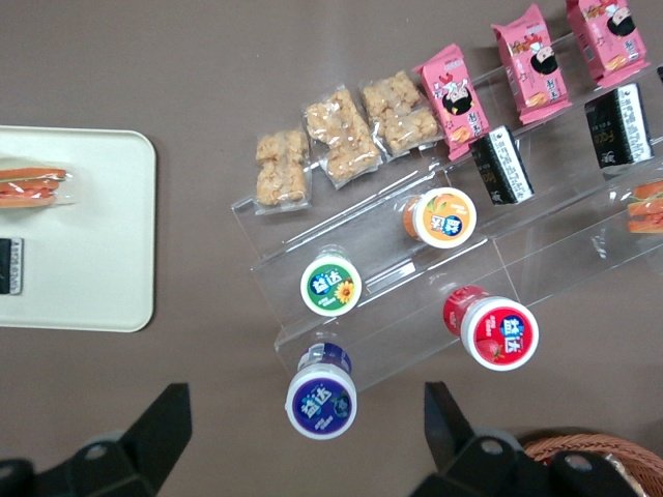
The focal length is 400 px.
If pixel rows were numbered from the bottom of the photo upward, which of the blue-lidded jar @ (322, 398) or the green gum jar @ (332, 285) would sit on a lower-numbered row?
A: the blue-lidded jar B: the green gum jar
A
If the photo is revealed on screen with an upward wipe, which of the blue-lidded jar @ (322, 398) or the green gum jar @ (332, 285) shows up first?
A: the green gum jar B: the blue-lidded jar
B
